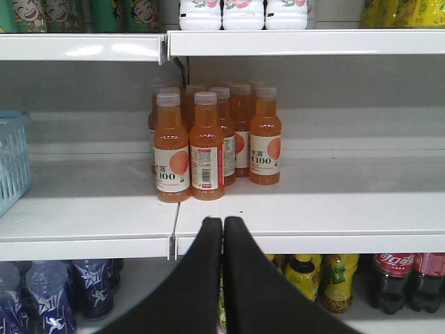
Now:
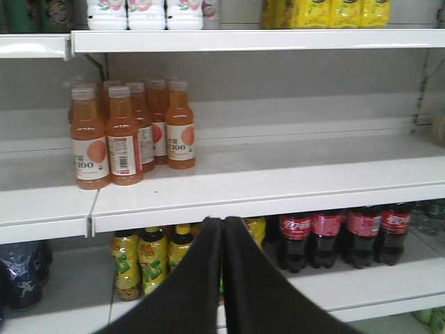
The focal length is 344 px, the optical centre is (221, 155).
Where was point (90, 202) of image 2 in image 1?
[172, 219]
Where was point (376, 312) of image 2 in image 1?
out of view
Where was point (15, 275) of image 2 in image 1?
[89, 283]
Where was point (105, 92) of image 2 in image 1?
[189, 97]
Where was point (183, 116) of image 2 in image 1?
[270, 126]
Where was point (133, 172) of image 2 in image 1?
[215, 186]
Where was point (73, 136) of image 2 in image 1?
[155, 144]
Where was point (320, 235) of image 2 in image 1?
[425, 274]
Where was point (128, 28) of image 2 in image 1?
[222, 27]
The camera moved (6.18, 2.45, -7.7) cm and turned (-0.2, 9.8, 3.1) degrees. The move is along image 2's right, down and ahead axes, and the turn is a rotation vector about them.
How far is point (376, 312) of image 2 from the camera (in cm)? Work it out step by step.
Match in image 1: out of view, so can't triangulate
Depth ≈ 81.6 cm
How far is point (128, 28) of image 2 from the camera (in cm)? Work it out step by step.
Match in image 1: (222, 27)
Lens distortion: small
Without the rotation = (222, 27) rotated by (0.2, -9.8, -3.1) degrees = (155, 25)
Shift in x = 155 − 128 = 27 px
Pixels from centre = 155 − 221 = -66 px
Depth = (focal length × move right − pixels from centre × move ahead) ÷ shift = (344 × 6.18 − (-66) × (-7.7)) ÷ 27 = (2125.92 − 508.2) ÷ 27 = 1617.72 ÷ 27 = 59.9 cm
